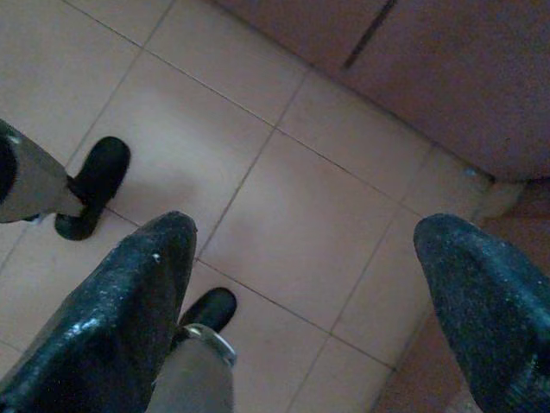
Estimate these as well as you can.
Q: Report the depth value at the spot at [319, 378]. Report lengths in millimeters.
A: Roughly 677 millimeters from the viewpoint.
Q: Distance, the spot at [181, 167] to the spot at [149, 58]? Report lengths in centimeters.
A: Somewhere around 21.3 centimeters.
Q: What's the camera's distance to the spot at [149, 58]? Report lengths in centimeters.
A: Maybe 65.2 centimeters.
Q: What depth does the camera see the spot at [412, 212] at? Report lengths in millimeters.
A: I'd say 695 millimeters.
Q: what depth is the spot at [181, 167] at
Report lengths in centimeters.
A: Roughly 65.6 centimeters.
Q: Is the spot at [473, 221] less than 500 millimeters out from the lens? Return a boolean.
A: false
